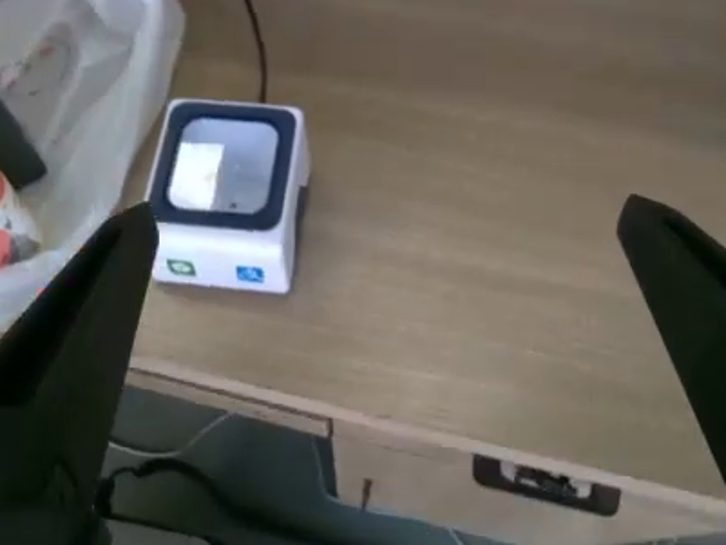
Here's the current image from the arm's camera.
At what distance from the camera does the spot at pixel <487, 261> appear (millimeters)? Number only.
378
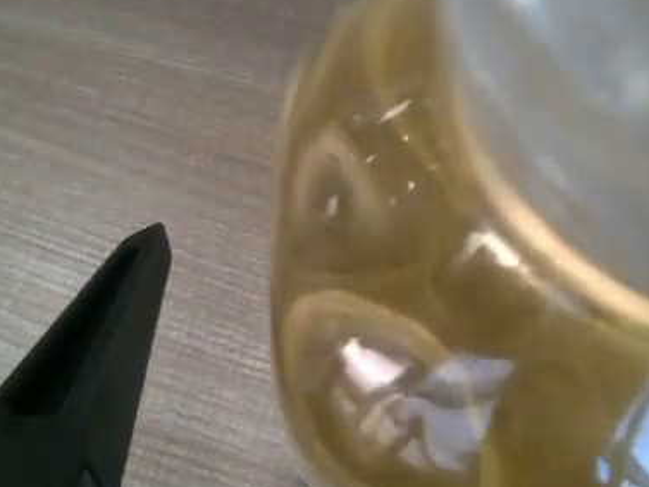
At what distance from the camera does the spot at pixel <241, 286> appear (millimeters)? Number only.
203
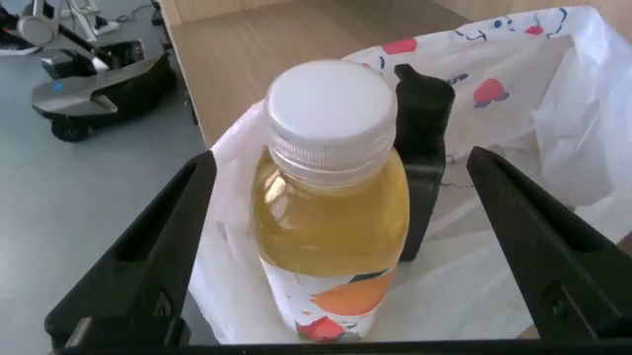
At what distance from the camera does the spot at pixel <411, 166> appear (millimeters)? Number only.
207
